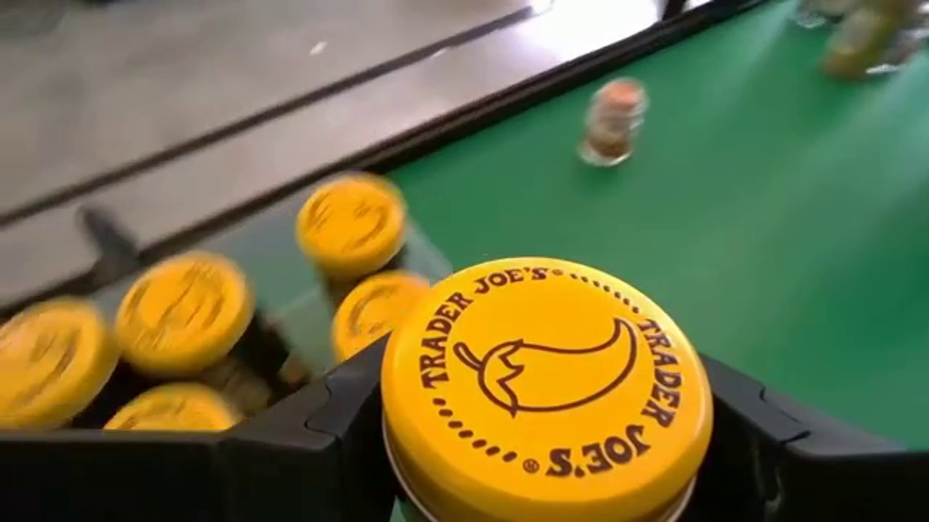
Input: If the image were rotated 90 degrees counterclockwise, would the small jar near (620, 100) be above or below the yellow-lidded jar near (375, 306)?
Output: above
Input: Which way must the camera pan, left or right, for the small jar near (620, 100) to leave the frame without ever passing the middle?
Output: left
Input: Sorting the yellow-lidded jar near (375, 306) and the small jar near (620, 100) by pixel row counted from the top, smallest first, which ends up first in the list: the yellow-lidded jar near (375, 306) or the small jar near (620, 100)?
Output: the small jar
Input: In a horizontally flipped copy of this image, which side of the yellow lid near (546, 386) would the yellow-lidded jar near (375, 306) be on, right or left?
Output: right
